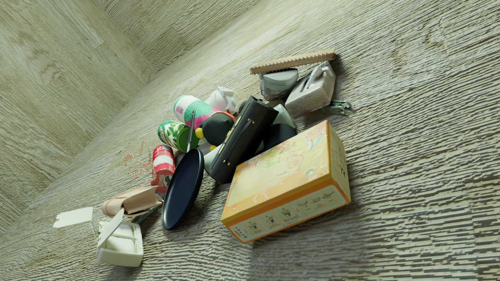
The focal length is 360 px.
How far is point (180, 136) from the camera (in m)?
1.12
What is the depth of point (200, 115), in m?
1.03
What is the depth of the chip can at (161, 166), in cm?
108.1
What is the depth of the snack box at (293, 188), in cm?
58.7
